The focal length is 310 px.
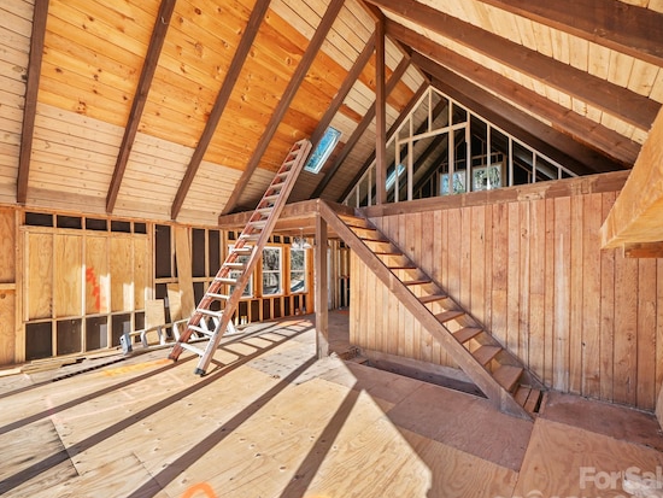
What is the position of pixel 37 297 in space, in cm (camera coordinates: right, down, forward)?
(-428, 70, 435)

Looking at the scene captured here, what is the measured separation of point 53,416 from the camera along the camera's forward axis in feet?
9.26

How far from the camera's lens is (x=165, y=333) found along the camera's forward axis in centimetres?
567

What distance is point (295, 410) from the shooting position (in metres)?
3.01

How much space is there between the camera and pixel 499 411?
3016mm

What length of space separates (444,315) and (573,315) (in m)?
1.26

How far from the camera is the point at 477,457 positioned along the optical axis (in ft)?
7.72

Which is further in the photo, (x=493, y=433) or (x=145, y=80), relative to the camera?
(x=145, y=80)

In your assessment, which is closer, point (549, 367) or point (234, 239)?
point (549, 367)

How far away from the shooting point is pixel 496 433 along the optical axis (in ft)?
8.79

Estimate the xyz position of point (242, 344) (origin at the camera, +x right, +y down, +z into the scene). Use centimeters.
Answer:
(-154, 164, 532)

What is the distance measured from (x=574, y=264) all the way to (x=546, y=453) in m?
1.94

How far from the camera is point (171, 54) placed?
148 inches

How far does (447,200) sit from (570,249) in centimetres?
143

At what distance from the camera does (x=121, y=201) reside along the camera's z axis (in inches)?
195

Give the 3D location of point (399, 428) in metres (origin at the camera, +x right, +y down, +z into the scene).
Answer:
(0.58, 1.55, 2.73)

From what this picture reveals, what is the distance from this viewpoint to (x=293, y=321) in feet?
24.5

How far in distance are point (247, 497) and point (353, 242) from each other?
2.79 m

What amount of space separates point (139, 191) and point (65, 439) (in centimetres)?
371

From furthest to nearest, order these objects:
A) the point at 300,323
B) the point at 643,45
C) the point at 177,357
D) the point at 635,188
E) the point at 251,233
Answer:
the point at 300,323 > the point at 251,233 > the point at 177,357 > the point at 643,45 > the point at 635,188

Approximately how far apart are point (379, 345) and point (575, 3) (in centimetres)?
418

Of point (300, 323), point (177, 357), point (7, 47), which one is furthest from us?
point (300, 323)

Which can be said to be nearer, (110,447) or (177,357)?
(110,447)
